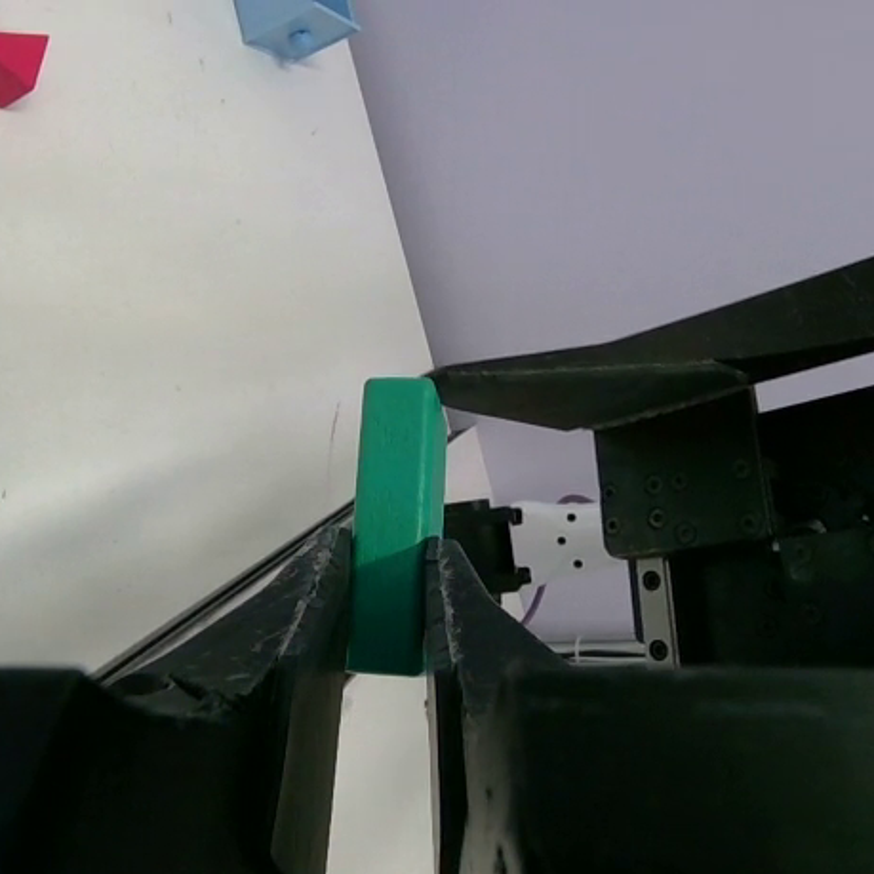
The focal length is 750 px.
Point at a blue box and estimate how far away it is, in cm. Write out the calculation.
Location: (292, 29)
Edge pixels: (242, 30), (357, 30)
Size in the image = 357 - 242 = 115 px
True size ~ 9.8 cm
Depth = focal length * true size / size in the image = 750 * 9.8 / 115 = 63.9 cm
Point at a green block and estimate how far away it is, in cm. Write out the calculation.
Location: (402, 448)
Edge pixels: (390, 672), (406, 379)
Size in the image = sqrt((406 - 390)**2 + (672 - 379)**2) = 293 px
True size ~ 6.0 cm
Depth = focal length * true size / size in the image = 750 * 6.0 / 293 = 15.4 cm
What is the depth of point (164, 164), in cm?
52.4
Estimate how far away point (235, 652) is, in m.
0.09
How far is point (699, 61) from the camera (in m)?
0.70
